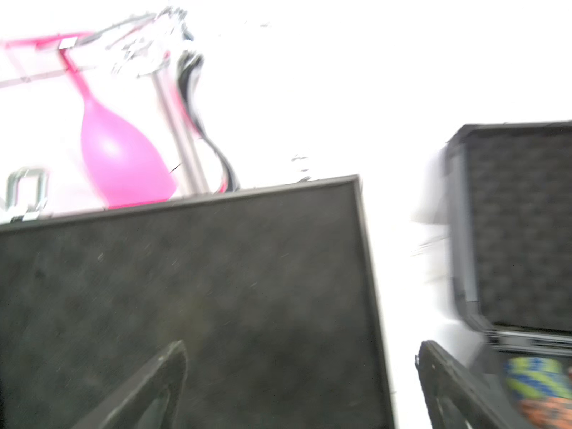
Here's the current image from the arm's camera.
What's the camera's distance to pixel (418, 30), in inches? That's 11.7 in.
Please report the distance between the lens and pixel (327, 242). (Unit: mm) Close to 194 mm.
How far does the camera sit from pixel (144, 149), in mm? About 297 mm from the camera.
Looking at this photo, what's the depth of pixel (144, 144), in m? About 0.297 m.
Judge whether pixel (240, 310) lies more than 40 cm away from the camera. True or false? False.
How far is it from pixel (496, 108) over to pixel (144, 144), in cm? That's roughly 46.3 cm.
